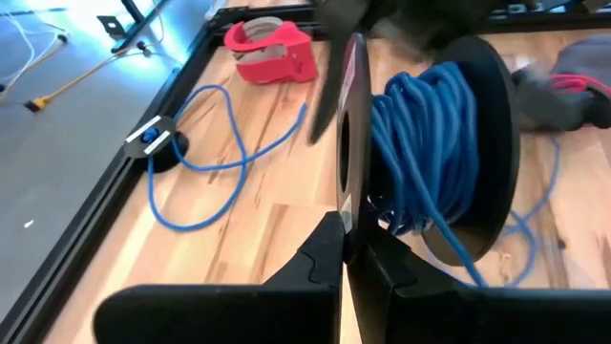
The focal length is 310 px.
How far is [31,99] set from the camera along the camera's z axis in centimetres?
234.3

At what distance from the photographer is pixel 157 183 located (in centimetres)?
38.0

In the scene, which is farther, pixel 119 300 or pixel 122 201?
pixel 122 201

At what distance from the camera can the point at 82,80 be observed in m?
2.380

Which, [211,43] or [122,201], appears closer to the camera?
[122,201]

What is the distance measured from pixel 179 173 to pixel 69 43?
341.1cm

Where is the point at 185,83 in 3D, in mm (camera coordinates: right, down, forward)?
(-188, -141, 473)

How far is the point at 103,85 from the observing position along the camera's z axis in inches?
89.81

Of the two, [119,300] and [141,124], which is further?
[141,124]

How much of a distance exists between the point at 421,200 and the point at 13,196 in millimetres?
2368

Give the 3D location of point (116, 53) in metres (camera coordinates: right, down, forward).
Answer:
(-1.577, -1.007, 2.522)

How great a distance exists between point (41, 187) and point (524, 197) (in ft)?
7.390

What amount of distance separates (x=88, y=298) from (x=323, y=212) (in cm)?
25.3

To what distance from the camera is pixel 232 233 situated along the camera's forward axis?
1.047ft

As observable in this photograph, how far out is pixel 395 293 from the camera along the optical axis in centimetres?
5.5

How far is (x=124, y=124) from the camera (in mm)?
1948

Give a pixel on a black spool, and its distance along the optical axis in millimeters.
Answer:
[482, 114], 107 millimeters

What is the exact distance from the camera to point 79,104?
7.179 ft
